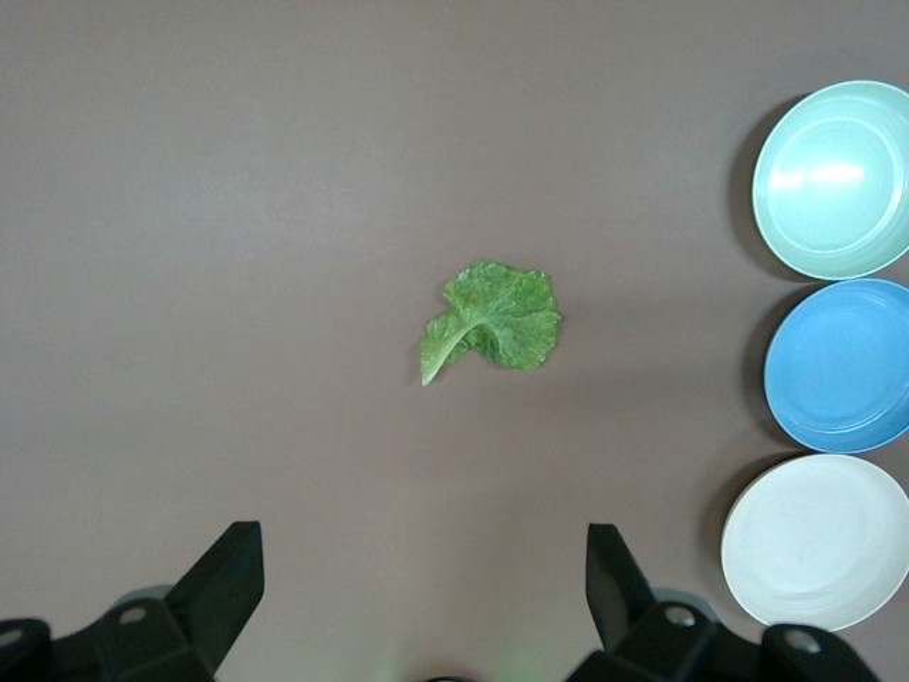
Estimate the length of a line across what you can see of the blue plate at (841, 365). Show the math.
Real span ≈ 19.4 cm
Edge pixels: (835, 283), (835, 452)
Apparent span = 452 − 283 = 169 px
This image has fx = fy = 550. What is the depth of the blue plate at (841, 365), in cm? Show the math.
Depth = focal length × real span / apparent span = 550 × 19.4 / 169 = 63.1 cm
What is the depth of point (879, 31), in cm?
56.4
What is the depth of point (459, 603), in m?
0.68
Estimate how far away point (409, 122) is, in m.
0.57
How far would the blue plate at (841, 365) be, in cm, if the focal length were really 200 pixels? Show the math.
Depth = focal length × real span / apparent span = 200 × 19.4 / 169 = 23.0 cm
